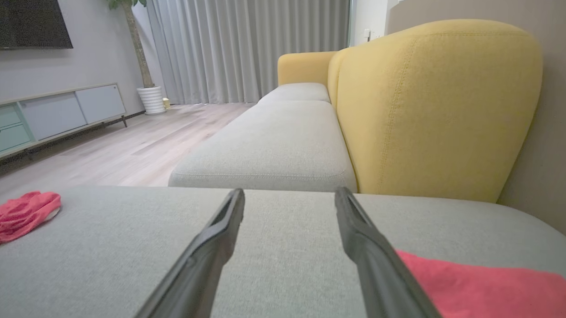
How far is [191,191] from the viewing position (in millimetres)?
489

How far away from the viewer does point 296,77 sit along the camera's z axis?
2.789m

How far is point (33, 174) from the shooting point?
1560 millimetres

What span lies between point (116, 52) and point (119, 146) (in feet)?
5.640

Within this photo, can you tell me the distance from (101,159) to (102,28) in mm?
2023

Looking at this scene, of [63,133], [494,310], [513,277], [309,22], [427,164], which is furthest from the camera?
[309,22]

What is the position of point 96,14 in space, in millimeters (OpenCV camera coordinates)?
(-2200, -1710, 2684)

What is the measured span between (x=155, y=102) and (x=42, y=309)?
11.861 feet

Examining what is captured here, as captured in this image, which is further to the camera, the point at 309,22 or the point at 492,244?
the point at 309,22

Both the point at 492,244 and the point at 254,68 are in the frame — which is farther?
the point at 254,68

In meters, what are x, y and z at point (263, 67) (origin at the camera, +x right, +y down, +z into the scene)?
(-0.302, -1.448, 3.669)

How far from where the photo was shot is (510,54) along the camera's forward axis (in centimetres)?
39.3

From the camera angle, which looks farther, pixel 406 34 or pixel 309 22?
pixel 309 22

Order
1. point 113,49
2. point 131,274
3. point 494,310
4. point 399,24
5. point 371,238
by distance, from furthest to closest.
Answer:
point 113,49 > point 399,24 > point 131,274 > point 494,310 > point 371,238

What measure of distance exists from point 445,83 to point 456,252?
310 mm

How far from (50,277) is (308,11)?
3839 millimetres

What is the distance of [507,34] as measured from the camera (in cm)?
39.7

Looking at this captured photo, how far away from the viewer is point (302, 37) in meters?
3.447

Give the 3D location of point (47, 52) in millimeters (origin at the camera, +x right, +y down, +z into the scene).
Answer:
(-2291, -1047, 2162)

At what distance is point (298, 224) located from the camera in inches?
13.36

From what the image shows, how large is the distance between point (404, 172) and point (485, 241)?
0.726 ft

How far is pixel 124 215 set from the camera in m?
0.393

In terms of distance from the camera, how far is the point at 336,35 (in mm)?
3380
